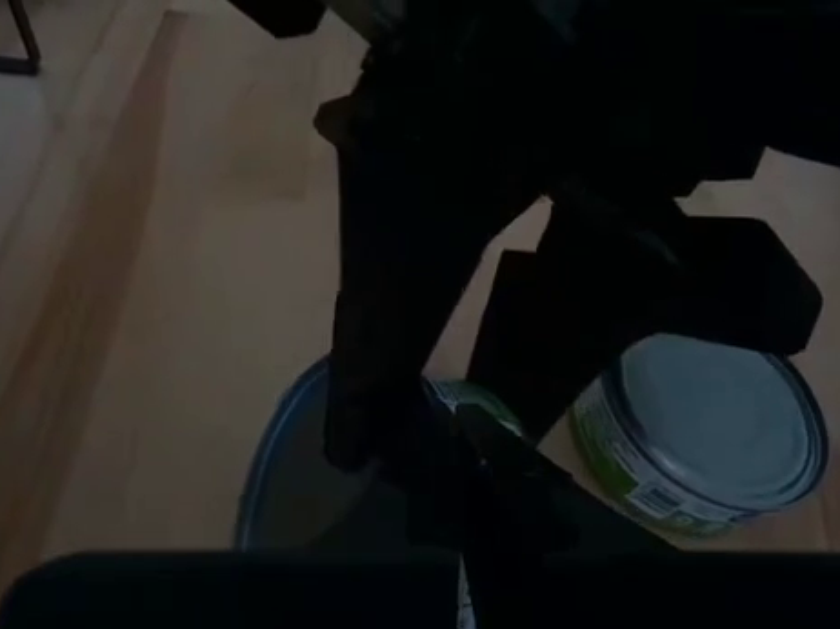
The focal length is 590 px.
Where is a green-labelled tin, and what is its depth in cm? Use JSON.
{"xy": [699, 429], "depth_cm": 20.5}
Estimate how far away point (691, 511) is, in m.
0.197
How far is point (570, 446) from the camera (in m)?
0.228
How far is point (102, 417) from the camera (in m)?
0.200
